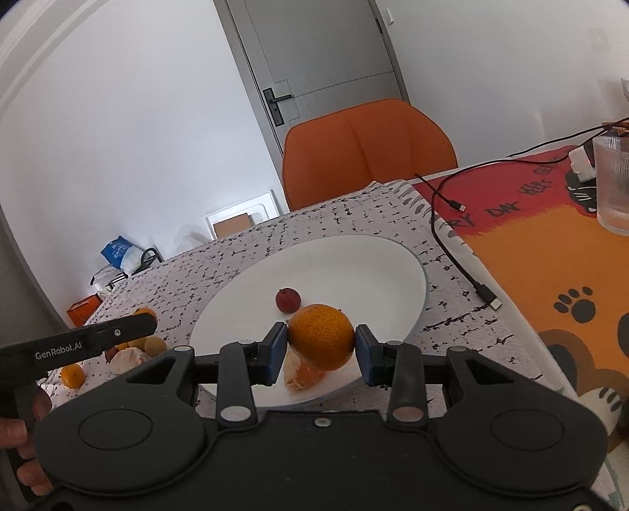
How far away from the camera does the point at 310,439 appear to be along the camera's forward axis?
1.96 inches

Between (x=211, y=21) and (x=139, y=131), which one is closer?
(x=211, y=21)

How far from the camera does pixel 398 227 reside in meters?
0.37

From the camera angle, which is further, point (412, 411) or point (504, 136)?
point (504, 136)

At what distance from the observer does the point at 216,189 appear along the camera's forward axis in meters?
1.71

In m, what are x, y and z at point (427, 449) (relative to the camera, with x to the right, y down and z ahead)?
(0.020, 0.036, 0.045)

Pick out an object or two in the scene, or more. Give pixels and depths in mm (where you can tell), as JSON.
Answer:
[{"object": "red fruit", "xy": [288, 300], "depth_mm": 276}, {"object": "glass", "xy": [613, 185]}, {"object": "black cable", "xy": [484, 293]}]

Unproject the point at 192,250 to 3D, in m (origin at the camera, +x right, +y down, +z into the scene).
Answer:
(-0.274, -0.019, 0.576)

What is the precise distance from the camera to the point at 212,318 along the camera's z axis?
264 millimetres

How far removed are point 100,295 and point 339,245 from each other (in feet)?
7.47

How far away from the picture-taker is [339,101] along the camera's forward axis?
1.52m

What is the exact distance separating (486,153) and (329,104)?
94.7 cm

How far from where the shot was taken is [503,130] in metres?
0.79

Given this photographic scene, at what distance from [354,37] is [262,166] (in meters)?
0.97

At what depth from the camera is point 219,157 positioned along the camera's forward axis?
5.314 feet

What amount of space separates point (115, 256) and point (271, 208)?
44.71 inches

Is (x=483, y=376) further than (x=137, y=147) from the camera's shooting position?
No

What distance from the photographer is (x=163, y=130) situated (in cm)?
149.4
